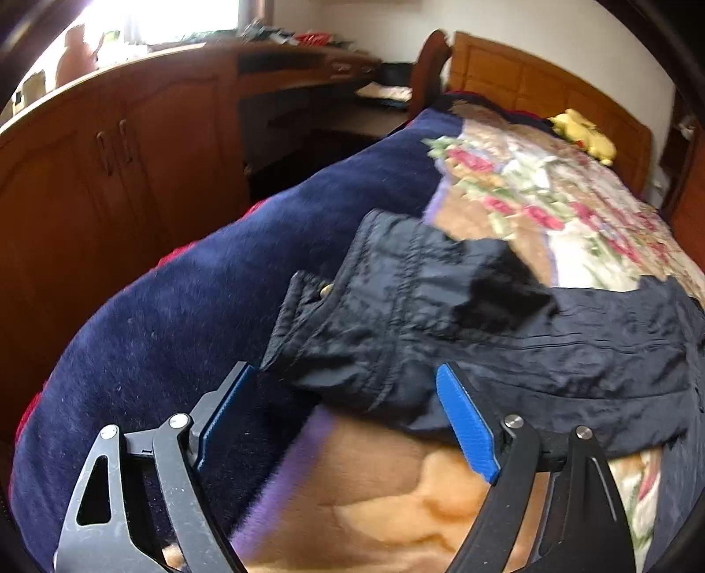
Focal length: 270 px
The distance from the camera to the spot at pixel (396, 317) comes out to 14 cm.
The distance separating the navy blanket at (176, 309) and the spot at pixel (396, 317) is roughly 11 cm.
A string stretched from the spot at pixel (463, 292) to the spot at pixel (191, 432) would measure 13 cm.
The actual distance between the spot at pixel (281, 324) and the spot at pixel (310, 146) is close to 97 cm.
From the viewpoint of this photo, the navy blanket at (176, 309) is 12 cm away.
In this image, the spot at pixel (352, 286) is behind the spot at pixel (217, 346) by roughly 3 cm.
In camera coordinates, the spot at pixel (463, 292) has a depth of 13 cm.
